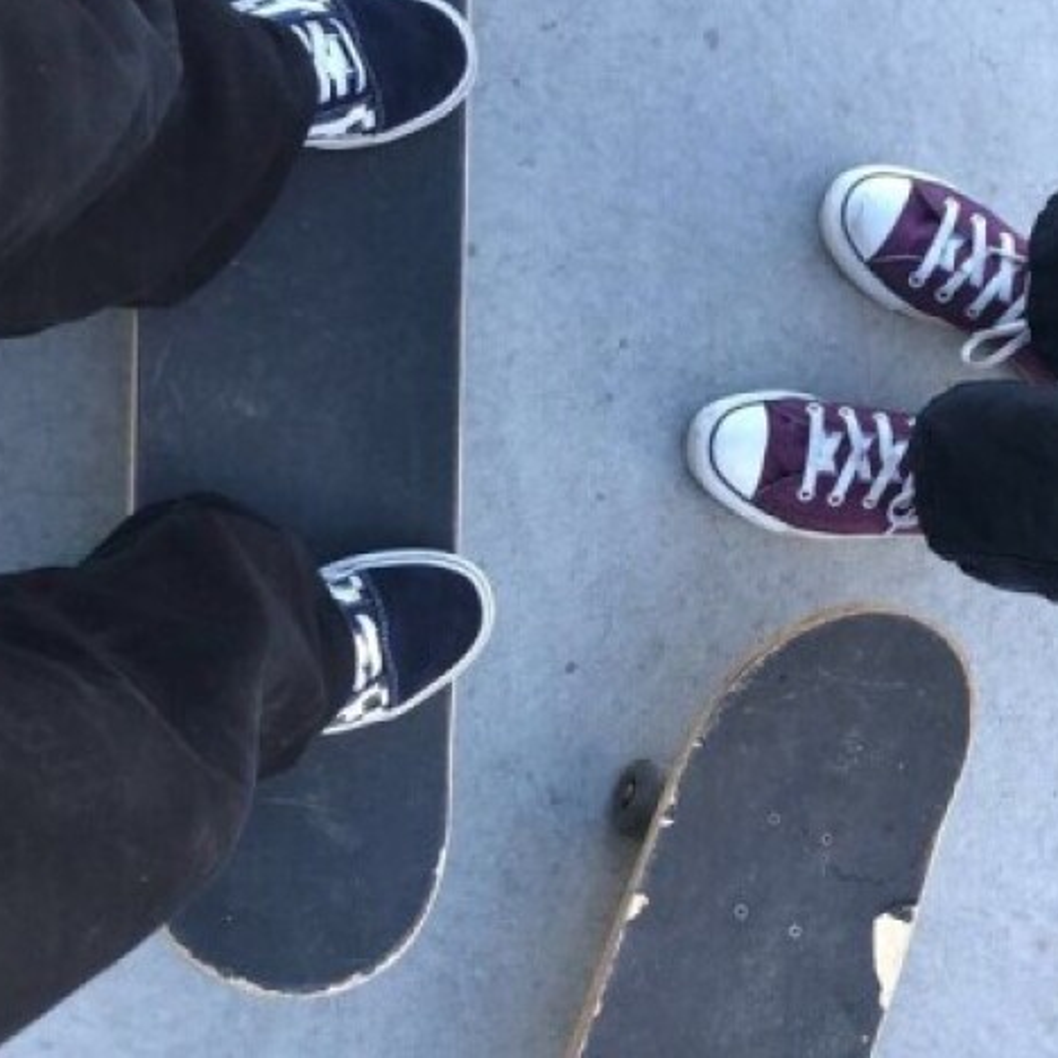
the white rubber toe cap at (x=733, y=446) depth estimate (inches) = 64.1
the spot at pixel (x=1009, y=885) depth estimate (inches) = 68.2
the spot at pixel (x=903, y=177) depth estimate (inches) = 65.0
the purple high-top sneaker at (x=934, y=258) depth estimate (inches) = 64.6
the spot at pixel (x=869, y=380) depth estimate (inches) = 66.9
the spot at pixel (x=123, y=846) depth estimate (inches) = 47.0
